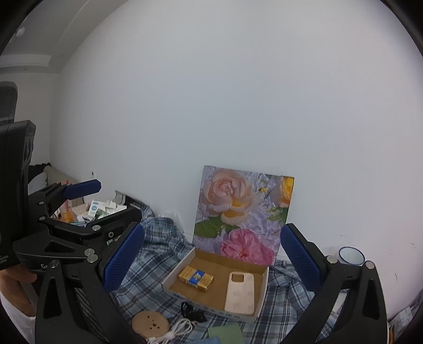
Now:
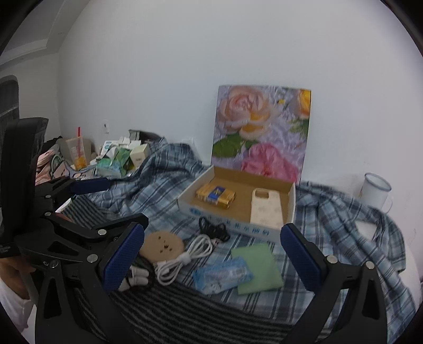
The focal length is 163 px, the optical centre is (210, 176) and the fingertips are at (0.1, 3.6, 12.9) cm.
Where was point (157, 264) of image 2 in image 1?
[148, 339]
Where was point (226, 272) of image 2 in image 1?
out of view
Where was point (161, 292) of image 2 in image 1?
out of view
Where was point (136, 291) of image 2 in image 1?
out of view
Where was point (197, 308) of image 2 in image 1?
out of view
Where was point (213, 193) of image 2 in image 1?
[193, 277]
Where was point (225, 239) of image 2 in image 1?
[203, 320]
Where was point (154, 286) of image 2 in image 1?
out of view
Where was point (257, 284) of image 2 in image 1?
out of view
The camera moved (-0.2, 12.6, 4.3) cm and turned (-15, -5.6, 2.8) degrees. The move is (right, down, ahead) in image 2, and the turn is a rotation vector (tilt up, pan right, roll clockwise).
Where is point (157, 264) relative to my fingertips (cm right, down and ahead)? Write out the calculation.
Same point in image 1: (148, 339)
Lens distortion: too large to triangulate
Depth by eye ~ 21.6 cm
Right of the camera ~ -8.3 cm
Down from the camera ~ 13.6 cm
From the fingertips = (right, down, depth) - fingertips = (-8.3, 13.6, 21.6) - (0.1, 3.6, 12.9) = (-8.4, 10.0, 8.7) cm
Would closing now pinch that exact spot? no
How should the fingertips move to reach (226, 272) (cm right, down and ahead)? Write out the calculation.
Same point in image 1: out of view, so can't triangulate
Depth by eye ~ 19.6 cm
Right of the camera ~ 2.1 cm
Down from the camera ~ 13.3 cm
From the fingertips = (right, down, depth) - fingertips = (2.1, 13.3, 19.6) - (0.1, 3.6, 12.9) = (2.0, 9.7, 6.7) cm
Would closing now pinch that exact spot? no
